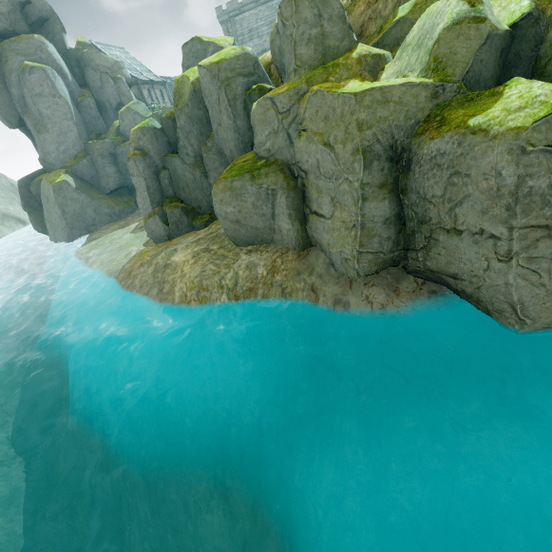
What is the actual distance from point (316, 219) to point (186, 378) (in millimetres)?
6927

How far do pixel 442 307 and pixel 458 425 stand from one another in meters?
2.69

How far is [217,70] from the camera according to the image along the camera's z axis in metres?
11.2

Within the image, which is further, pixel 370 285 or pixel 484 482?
pixel 370 285

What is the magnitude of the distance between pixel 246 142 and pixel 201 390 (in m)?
9.30

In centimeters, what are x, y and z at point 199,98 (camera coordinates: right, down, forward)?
(-338, -773, 1331)

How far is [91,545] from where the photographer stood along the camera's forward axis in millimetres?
11768

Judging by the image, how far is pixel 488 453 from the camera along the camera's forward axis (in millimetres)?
5701

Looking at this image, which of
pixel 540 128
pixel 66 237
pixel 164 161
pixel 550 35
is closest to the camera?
pixel 540 128

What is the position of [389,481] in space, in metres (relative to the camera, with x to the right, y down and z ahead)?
(2.32, 4.24, 6.27)

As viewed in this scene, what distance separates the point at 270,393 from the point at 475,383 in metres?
5.44

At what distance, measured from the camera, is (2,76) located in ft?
89.3

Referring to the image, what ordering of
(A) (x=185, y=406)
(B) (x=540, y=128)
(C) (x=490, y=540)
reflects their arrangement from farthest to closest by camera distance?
1. (A) (x=185, y=406)
2. (C) (x=490, y=540)
3. (B) (x=540, y=128)

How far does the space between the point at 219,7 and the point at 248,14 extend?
5359 millimetres

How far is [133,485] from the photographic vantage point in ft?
34.6

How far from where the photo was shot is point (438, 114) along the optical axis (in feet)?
20.5

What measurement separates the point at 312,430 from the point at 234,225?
7.09 m

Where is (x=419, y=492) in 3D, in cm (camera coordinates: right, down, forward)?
(277, 421, 591)

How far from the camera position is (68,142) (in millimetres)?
28494

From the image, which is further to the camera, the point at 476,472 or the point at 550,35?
the point at 550,35

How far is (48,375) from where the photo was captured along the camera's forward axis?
61.5 ft

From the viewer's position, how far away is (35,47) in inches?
1081

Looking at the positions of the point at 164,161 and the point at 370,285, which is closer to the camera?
the point at 370,285
